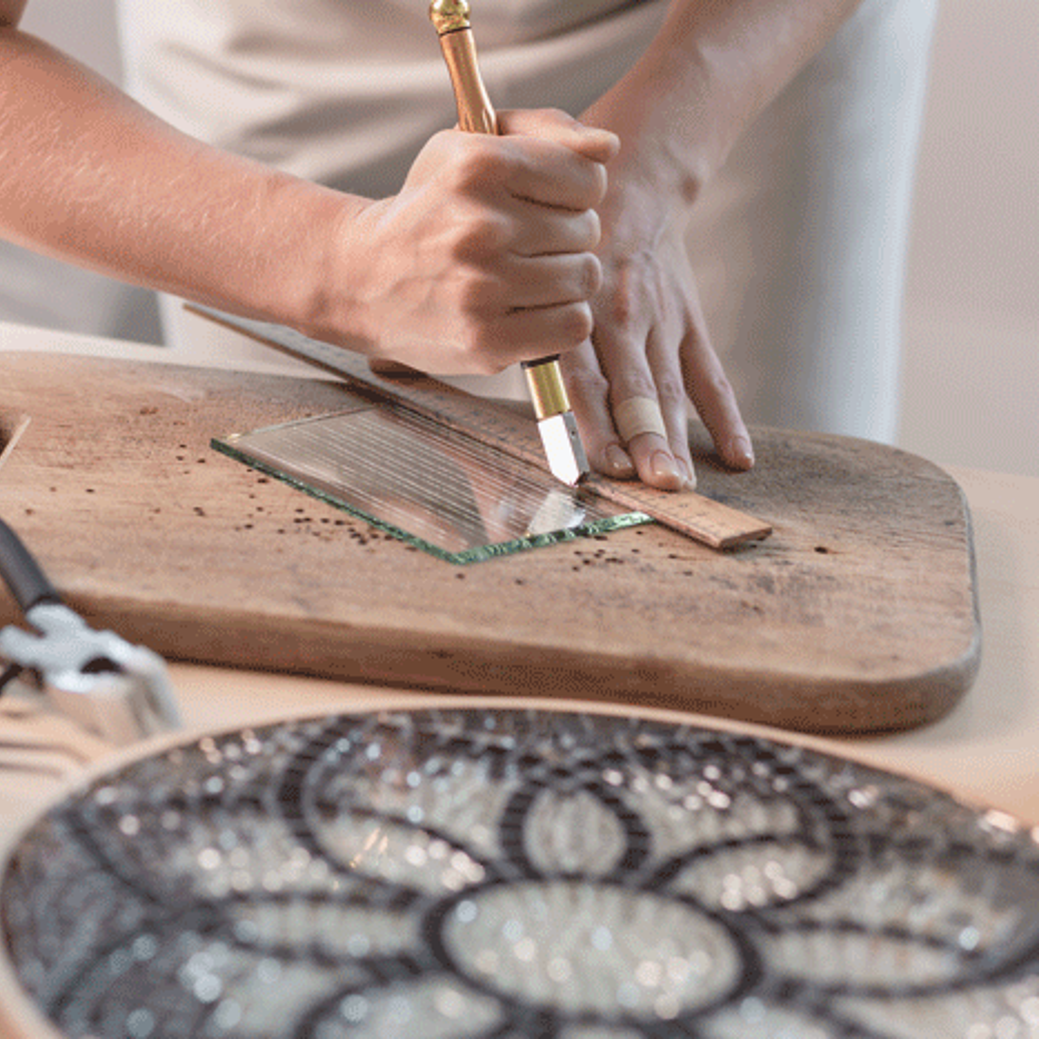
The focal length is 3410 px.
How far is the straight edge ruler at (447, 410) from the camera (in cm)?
119.1
